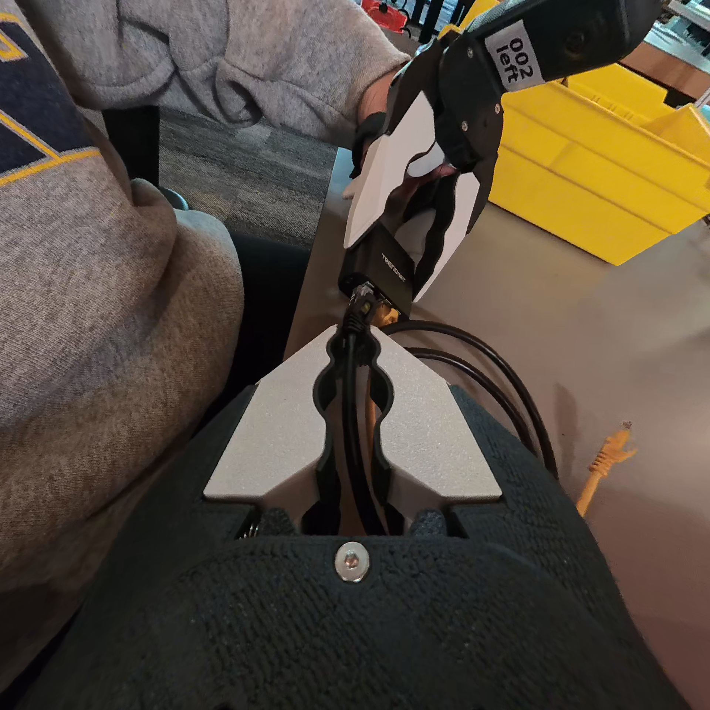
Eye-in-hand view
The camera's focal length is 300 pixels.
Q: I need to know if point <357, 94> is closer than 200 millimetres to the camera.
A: No
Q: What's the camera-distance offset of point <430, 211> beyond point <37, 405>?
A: 114 millimetres
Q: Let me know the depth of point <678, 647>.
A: 157 millimetres
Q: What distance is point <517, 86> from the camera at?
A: 200 millimetres
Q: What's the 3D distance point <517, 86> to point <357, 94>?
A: 118 millimetres
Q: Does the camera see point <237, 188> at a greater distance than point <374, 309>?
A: Yes
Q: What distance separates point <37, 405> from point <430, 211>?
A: 269 millimetres
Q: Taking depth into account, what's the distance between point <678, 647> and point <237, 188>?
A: 1456 millimetres
